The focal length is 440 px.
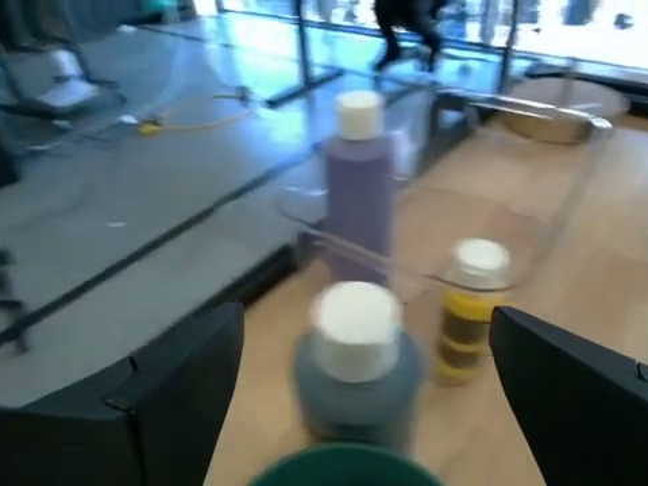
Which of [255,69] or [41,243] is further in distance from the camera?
[255,69]

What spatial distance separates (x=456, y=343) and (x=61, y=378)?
4.649 feet

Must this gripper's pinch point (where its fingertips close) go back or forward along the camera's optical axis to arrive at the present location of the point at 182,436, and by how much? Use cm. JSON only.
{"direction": "back", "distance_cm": 3.6}

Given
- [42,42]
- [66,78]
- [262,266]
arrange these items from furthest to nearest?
[42,42] → [66,78] → [262,266]

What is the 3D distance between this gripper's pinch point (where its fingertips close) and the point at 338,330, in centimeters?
3.0

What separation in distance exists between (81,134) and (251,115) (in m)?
1.036

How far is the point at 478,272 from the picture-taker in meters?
0.242

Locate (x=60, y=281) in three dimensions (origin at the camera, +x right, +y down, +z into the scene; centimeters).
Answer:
(-101.2, 14.8, 166.6)

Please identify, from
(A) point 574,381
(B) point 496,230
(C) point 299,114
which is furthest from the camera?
(C) point 299,114

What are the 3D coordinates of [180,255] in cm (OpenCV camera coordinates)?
(-57.4, 5.2, 174.7)

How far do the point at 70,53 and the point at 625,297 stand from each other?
357.7 cm

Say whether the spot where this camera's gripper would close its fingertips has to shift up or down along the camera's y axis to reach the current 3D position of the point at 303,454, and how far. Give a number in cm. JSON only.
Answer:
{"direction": "down", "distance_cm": 5.2}

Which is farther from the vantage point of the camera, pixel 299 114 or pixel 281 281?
pixel 299 114

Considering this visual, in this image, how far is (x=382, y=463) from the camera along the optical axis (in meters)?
0.147

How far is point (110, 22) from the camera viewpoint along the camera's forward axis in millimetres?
4179

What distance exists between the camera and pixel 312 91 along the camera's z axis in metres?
2.996

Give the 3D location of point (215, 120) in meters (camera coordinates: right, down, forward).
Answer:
(-0.673, -0.757, 2.715)

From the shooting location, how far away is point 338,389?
0.484ft

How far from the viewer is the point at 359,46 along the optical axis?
3.651m

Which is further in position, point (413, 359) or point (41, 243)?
point (41, 243)

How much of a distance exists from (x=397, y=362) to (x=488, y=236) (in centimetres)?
29.9

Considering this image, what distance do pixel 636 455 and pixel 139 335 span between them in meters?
1.553

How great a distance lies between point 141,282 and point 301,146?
1175mm

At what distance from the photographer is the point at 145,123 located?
8.924 ft

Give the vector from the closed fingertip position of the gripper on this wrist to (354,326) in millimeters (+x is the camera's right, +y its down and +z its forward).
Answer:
(-1, 6, 30)

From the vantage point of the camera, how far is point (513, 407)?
95mm

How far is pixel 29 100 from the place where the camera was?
9.178ft
